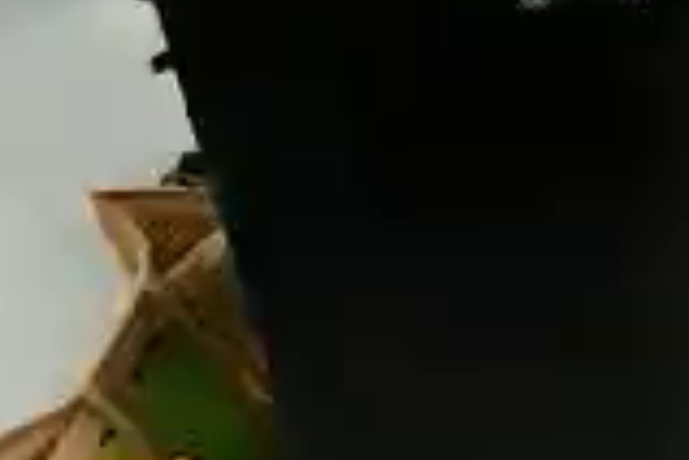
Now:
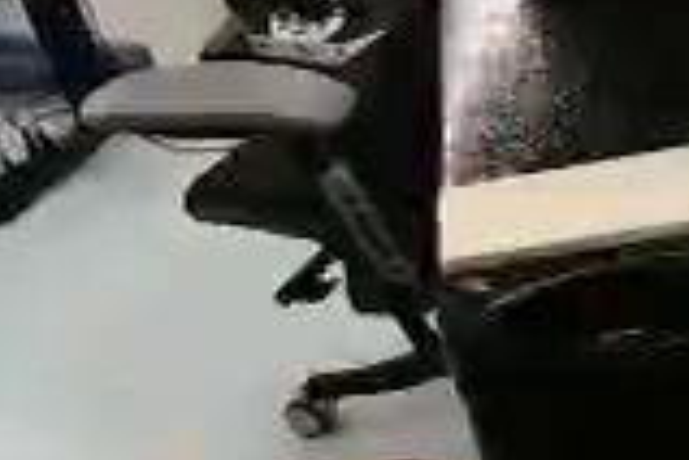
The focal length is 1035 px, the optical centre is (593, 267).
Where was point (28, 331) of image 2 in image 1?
out of view
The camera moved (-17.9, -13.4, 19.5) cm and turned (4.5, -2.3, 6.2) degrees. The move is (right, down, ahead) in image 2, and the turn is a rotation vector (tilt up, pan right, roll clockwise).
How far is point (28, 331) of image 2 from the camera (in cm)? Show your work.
Match in image 1: out of view, so can't triangulate
Depth by eye ≈ 172.7 cm
